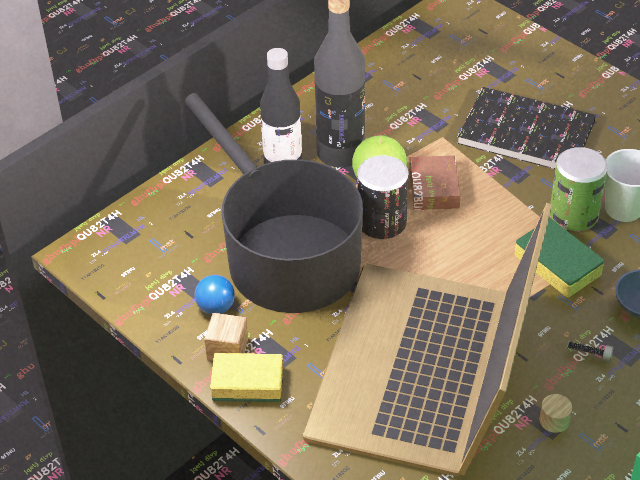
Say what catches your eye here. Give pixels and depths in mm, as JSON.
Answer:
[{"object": "bottle", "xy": [339, 90], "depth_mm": 2056}, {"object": "cup", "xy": [623, 185], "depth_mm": 2012}]

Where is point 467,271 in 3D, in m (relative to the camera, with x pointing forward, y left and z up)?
(2.017, -0.215, -0.046)

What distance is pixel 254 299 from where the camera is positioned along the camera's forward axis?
6.480 ft

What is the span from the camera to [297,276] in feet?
6.265

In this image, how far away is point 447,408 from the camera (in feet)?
6.018

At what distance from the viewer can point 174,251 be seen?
2.056 metres

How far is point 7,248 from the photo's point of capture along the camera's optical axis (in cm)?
208.7

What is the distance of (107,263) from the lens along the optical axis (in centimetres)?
204.3

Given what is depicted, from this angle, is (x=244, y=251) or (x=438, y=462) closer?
(x=438, y=462)

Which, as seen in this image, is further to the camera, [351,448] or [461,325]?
[461,325]

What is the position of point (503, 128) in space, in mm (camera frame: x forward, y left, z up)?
(2203, -293, 178)

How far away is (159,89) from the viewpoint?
7.047 ft

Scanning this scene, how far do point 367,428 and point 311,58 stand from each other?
81.3 cm

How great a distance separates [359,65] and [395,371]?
1.540ft

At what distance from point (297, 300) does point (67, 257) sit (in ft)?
1.193

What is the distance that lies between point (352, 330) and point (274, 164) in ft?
0.906

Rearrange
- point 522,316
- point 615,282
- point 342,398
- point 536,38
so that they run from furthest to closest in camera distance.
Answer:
point 536,38, point 615,282, point 342,398, point 522,316

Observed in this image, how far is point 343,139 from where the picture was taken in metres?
2.128
